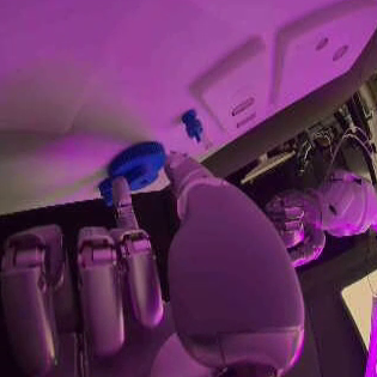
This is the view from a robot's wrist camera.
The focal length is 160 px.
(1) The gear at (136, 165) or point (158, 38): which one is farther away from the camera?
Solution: The gear at (136, 165).
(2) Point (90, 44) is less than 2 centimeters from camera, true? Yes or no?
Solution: No.
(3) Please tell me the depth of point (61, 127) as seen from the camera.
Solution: 6.4 centimeters.
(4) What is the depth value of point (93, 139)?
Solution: 9.4 centimeters.
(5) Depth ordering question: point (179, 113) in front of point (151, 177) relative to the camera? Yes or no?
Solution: Yes.
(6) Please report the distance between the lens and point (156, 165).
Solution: 15.4 centimeters.
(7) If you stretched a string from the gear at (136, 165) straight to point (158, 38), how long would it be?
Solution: 9.4 centimeters.
